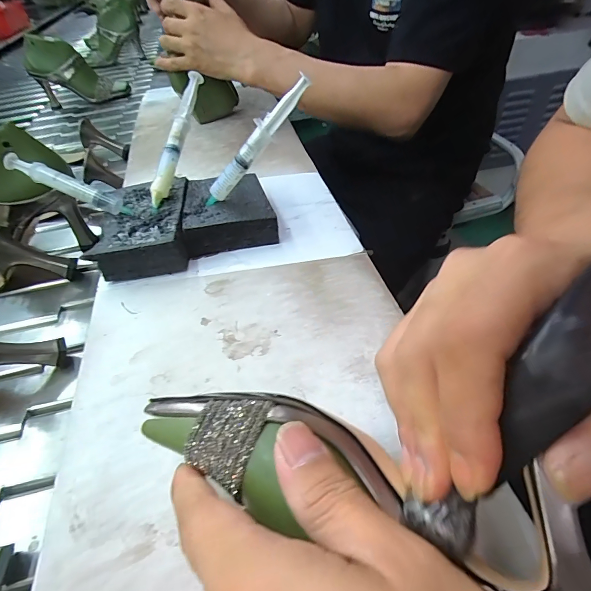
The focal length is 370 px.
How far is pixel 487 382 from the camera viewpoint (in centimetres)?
11.6

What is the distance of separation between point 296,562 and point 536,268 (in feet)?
0.403

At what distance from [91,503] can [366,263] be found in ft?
0.868

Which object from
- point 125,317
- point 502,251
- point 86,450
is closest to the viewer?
point 502,251

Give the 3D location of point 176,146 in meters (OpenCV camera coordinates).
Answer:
(-0.121, -0.151, 0.373)

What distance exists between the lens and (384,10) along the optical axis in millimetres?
577

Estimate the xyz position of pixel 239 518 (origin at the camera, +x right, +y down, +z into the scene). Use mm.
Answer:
(-19, 75, 124)

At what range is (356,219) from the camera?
77.1 cm

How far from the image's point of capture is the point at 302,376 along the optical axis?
25.6 centimetres

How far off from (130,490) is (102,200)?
0.269 meters

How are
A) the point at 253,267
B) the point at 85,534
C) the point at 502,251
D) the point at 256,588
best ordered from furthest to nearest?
the point at 253,267, the point at 85,534, the point at 502,251, the point at 256,588

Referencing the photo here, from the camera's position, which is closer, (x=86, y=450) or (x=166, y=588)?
(x=166, y=588)

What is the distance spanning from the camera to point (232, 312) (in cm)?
30.2

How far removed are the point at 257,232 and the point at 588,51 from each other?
4.896ft

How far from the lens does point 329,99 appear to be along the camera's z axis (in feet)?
1.623

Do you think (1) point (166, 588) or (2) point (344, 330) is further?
(2) point (344, 330)

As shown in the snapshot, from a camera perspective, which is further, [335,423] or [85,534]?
[85,534]

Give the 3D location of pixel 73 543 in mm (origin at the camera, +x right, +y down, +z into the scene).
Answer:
(-118, 132, 196)

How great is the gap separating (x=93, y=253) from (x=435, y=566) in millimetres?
326

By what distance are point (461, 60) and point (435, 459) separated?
0.603 meters

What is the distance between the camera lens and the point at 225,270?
34.1 cm

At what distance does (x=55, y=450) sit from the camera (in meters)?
0.289

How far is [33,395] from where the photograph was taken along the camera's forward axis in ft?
1.132
